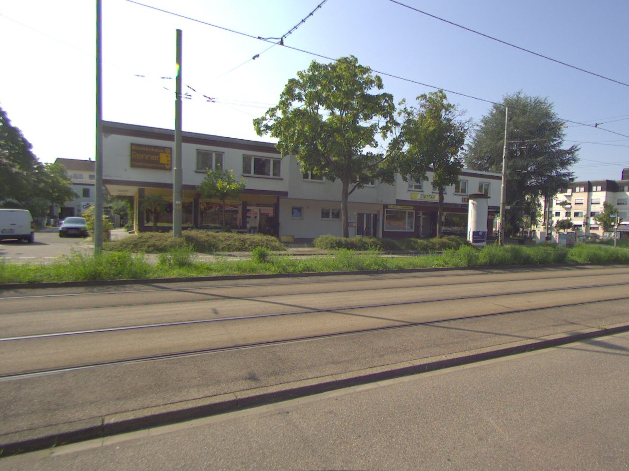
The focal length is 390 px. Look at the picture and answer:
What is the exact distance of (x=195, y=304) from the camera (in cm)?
724

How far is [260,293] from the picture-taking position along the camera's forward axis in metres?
8.55

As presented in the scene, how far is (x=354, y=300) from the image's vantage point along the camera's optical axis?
7914mm

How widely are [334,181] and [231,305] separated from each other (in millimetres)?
24608

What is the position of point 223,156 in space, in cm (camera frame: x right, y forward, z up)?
(-626, 2741, 532)

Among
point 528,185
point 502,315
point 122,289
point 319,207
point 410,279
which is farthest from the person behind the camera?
point 528,185

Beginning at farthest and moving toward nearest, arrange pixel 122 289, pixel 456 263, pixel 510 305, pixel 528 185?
pixel 528 185 > pixel 456 263 > pixel 122 289 > pixel 510 305

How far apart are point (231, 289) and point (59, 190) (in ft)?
219

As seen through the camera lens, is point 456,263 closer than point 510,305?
No

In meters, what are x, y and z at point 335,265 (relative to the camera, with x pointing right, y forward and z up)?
(0.66, 11.95, -0.90)

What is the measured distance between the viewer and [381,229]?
35871 mm

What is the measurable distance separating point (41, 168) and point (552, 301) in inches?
2889

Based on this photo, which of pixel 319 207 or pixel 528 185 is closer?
pixel 319 207

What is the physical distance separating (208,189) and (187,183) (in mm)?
3373

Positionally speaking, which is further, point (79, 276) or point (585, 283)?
point (585, 283)

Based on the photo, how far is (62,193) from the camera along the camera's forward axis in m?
64.3

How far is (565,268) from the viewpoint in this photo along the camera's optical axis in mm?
14768

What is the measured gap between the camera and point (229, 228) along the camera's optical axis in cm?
2569

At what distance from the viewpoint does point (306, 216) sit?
32.4 meters

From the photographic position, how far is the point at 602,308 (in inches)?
298

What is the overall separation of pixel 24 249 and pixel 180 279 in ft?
41.6

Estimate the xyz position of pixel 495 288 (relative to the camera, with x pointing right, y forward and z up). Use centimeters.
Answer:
(470, 974, -132)

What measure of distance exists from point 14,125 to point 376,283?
5033 cm
